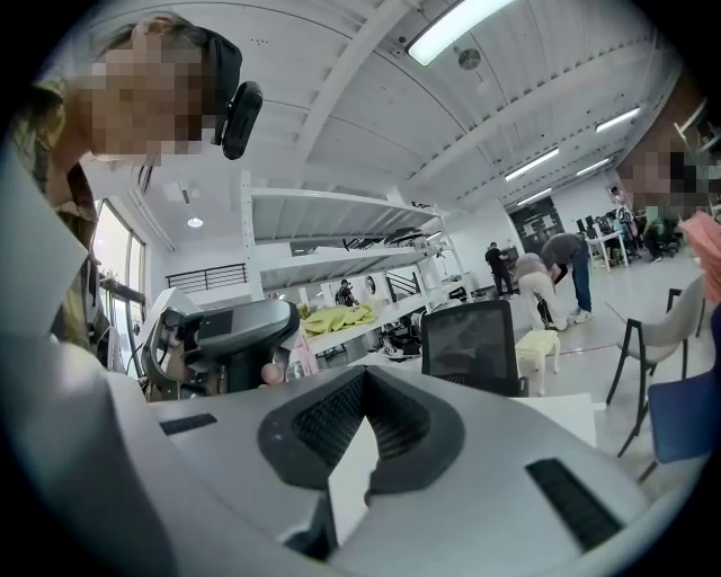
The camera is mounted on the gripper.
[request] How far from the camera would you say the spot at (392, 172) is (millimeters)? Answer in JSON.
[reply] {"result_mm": 2429}
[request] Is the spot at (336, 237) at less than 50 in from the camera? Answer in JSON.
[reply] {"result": false}
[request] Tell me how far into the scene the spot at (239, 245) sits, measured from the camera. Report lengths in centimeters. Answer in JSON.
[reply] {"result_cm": 589.1}
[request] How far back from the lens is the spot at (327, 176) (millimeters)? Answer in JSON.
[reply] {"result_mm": 1850}
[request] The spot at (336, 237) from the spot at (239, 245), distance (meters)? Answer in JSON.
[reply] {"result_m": 6.383}
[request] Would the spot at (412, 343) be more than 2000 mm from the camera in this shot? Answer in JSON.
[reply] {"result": false}
